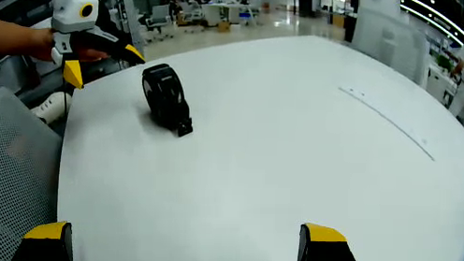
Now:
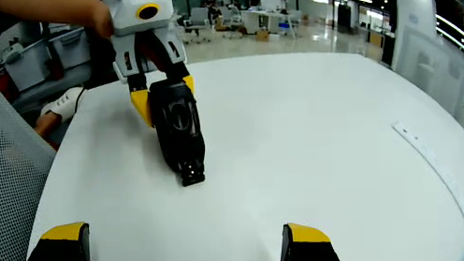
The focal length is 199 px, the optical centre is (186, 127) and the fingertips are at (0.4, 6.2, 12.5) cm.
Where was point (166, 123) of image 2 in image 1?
[161, 92]
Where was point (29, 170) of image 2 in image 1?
[43, 158]
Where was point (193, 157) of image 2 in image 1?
[182, 117]
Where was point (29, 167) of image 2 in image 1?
[42, 155]
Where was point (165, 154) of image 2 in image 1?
[159, 121]
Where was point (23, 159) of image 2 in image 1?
[37, 148]
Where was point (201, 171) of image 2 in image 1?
[189, 124]
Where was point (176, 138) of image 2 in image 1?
[168, 105]
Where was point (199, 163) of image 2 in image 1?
[187, 120]
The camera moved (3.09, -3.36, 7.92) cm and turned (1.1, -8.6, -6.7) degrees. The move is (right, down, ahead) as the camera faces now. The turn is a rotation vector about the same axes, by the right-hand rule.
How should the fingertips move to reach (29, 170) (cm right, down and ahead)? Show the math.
Same point in image 1: (43, 158)
Lens distortion: too large to triangulate
Depth by eye ≈ 21.9 cm
Right of the camera ≈ -22.9 cm
Down from the camera ≈ 6.3 cm
From the fingertips = (right, down, depth) - fingertips = (-22.9, 6.3, 21.9) - (0.4, 6.2, 12.5) = (-23.3, 0.1, 9.4) cm
Would the fingertips close on that exact spot? no
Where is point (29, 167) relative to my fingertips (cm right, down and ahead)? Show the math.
Same point in image 1: (42, 155)
Lens distortion: too large to triangulate
Depth by eye ≈ 22.1 cm
Right of the camera ≈ -23.0 cm
Down from the camera ≈ 6.0 cm
From the fingertips = (right, down, depth) - fingertips = (-23.0, 6.0, 22.1) - (0.4, 6.2, 12.5) = (-23.4, -0.2, 9.6) cm
Would the fingertips close on that exact spot? no
